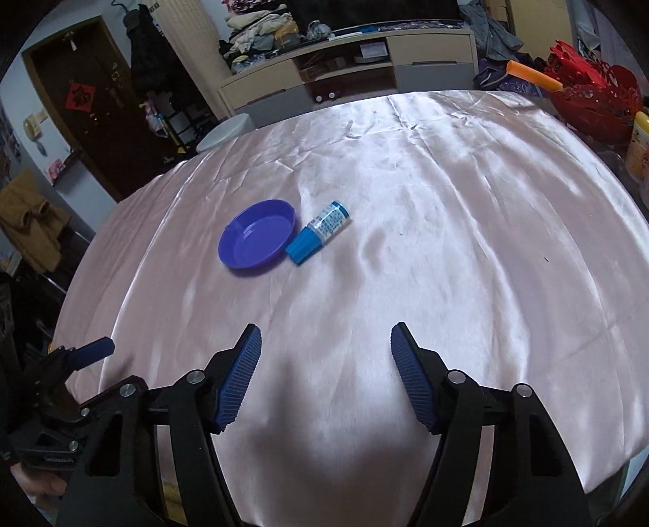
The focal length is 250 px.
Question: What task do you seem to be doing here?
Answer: Possibly putting the tube in the dish

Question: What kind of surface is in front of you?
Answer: It is a table covered with a shiny, pale pink cloth.

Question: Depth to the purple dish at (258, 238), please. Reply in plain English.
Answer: Close to 221 millimeters.

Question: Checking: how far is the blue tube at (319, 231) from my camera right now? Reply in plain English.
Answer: 184 millimeters.

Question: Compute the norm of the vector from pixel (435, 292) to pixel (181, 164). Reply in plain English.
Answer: I get 572 millimeters.

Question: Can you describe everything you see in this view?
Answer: Two small objects, a round purple dish and a white tube with a blue cap, sit on a table with a shiny pale pink cover, and black gripper fingers with blue pads reach in from the bottom. Behind the table there is a low cabinet with clothes piled on it, a dark door with a red decoration on the left, and a red basket on the right.

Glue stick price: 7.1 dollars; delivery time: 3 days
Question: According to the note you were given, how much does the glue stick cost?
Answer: 7.1 dollars

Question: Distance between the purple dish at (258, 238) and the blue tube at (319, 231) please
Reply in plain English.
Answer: Best guess: 68 millimeters.

